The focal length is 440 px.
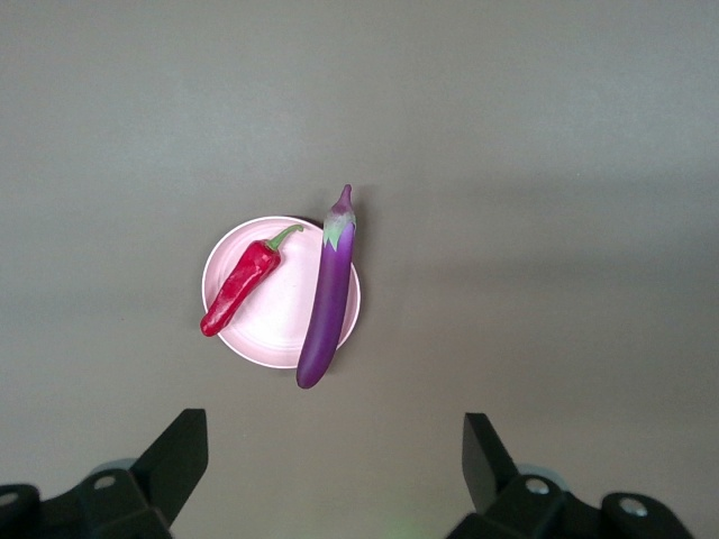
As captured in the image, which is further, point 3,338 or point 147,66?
point 3,338

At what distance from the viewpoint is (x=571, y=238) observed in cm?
53.8

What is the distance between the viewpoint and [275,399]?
605 millimetres

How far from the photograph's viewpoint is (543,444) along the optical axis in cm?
60.8

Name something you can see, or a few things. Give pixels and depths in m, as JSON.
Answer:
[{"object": "pink plate", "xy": [278, 320], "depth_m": 0.570}]

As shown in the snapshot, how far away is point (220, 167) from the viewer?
53.0 cm

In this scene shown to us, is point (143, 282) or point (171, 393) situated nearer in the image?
point (143, 282)

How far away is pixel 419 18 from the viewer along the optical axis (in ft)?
1.582

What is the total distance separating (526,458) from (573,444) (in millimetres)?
68

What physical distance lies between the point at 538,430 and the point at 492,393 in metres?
0.088

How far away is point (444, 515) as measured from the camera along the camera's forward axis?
0.643 meters

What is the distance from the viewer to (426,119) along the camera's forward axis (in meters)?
0.509

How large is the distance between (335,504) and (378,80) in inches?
23.13

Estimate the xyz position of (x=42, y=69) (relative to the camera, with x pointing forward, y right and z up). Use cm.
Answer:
(50.7, -37.6, 24.1)

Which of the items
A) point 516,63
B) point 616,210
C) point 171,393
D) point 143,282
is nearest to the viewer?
point 516,63

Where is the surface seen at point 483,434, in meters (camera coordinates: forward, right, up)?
(0.132, 0.037, -0.049)

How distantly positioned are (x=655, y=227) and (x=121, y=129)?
662mm

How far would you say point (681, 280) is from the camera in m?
0.547
